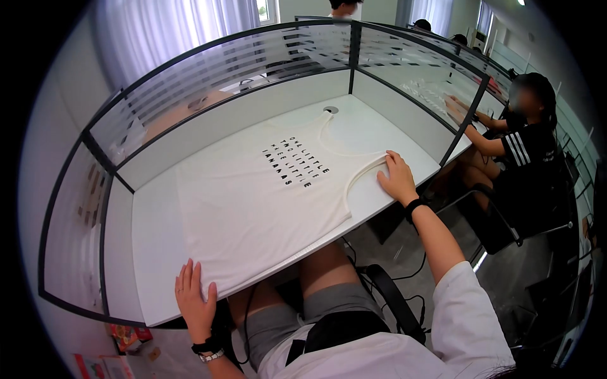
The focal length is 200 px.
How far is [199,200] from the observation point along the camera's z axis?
46.3 cm

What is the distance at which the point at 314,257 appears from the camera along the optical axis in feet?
2.016

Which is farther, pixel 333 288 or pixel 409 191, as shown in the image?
pixel 333 288

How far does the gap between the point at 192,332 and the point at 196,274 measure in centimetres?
13.9

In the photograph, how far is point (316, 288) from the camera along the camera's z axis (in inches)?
20.63

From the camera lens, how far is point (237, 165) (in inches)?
20.74

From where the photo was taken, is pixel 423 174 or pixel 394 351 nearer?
pixel 394 351

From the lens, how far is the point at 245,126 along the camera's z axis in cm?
68.3

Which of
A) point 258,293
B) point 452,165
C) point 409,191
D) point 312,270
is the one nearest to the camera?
point 409,191

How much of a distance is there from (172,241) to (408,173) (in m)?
0.650

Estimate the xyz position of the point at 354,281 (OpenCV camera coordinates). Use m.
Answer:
(0.119, 0.234, 0.541)

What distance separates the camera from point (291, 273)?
0.626 m

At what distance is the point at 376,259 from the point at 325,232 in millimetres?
930

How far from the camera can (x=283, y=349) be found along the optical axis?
1.231 ft

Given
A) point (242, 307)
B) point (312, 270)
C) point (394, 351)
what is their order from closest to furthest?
point (394, 351) → point (242, 307) → point (312, 270)

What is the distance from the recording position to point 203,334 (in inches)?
11.10

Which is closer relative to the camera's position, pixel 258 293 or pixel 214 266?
pixel 214 266

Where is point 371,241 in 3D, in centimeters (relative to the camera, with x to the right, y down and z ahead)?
(37.1, 25.0, 120.9)

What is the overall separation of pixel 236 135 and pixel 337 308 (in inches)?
24.68

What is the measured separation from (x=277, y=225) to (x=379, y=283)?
0.296 metres

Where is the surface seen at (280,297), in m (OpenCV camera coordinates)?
(-0.110, 0.307, 0.570)

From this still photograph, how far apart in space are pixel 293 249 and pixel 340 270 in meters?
0.210

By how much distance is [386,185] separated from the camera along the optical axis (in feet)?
1.557
